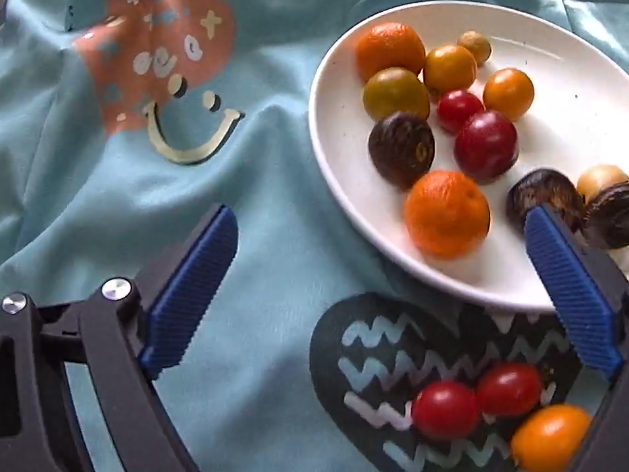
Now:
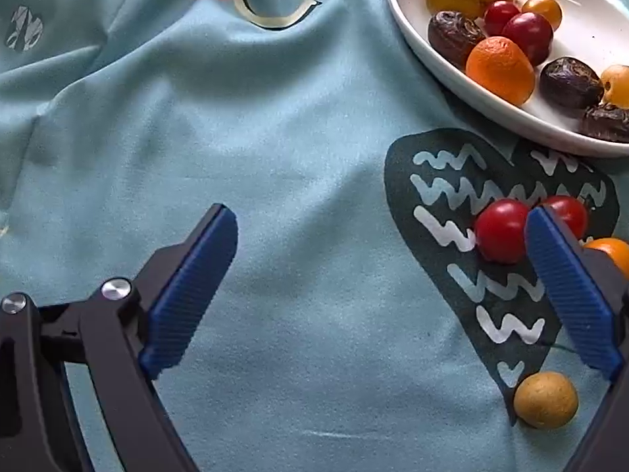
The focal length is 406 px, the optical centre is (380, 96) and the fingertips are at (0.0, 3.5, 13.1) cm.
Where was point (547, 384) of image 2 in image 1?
out of view
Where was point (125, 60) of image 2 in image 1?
[41, 241]
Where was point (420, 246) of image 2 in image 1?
[352, 430]
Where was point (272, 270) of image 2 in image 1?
[208, 459]
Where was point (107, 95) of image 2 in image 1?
[34, 282]
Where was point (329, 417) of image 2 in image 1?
out of view
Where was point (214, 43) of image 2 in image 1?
[120, 215]
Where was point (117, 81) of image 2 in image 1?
[38, 267]
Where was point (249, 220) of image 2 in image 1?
[181, 415]
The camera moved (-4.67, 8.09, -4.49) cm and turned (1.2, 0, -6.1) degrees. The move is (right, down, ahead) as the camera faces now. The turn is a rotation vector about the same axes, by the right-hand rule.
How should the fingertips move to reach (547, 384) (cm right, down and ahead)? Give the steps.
Match in image 1: out of view, so can't triangulate
Depth ≈ 12.1 cm
Right of the camera ≈ 6.7 cm
Down from the camera ≈ 11.5 cm
Offset = (right, down, depth) - fingertips = (6.7, 11.5, 12.1) - (0.0, 3.5, 13.1) = (6.7, 8.0, -1.0) cm
Between the fingers? no
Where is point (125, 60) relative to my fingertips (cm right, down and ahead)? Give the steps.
Match in image 1: (41, 241)
Lens distortion: too large to triangulate
Depth ≈ 19.1 cm
Right of the camera ≈ -14.0 cm
Down from the camera ≈ -1.9 cm
Offset = (right, down, depth) - fingertips = (-14.0, -1.9, 19.1) - (0.0, 3.5, 13.1) = (-14.0, -5.4, 6.0) cm
Between the fingers? no
